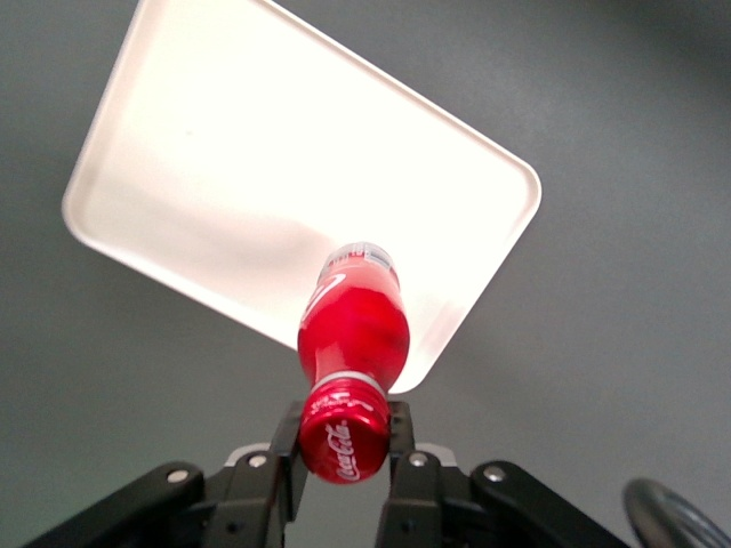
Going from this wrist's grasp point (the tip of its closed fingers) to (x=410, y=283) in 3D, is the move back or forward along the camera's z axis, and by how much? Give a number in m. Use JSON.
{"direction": "forward", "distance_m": 0.282}

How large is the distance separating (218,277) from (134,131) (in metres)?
0.149

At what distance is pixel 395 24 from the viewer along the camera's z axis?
371mm

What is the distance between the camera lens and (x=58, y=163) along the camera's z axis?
38.9 cm

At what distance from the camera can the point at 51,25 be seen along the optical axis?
35.8 centimetres

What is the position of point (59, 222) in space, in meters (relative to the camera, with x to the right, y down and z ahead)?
(-0.288, -0.049, 0.404)

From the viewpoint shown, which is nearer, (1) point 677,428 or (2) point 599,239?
(2) point 599,239

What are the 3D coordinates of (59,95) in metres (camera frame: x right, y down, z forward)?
(-0.266, -0.154, 0.373)

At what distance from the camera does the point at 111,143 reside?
15.17 inches

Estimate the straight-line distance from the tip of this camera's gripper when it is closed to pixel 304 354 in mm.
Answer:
37

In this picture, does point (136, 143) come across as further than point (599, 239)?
No

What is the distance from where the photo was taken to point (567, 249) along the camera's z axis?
0.436 meters

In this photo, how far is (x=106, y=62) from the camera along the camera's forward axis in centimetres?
36.8

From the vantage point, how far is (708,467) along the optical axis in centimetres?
52.4

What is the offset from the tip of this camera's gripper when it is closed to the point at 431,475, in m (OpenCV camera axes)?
(0.024, -0.007, -0.054)

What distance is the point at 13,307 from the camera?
16.76 inches

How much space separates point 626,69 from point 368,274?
0.351 meters

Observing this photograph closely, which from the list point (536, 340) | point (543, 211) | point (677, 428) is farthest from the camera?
point (677, 428)

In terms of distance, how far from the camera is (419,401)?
47.7 centimetres

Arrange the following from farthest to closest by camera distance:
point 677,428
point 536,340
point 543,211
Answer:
point 677,428
point 536,340
point 543,211

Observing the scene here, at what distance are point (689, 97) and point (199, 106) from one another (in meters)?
0.442

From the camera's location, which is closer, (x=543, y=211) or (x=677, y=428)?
(x=543, y=211)

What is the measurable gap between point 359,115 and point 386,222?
99 millimetres

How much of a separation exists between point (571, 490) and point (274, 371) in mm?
382

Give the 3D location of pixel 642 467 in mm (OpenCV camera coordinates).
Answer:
(324, 230, 519)

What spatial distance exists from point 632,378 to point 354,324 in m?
0.440

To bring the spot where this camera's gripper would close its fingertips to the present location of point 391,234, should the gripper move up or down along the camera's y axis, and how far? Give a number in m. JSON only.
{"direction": "up", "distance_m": 0.092}
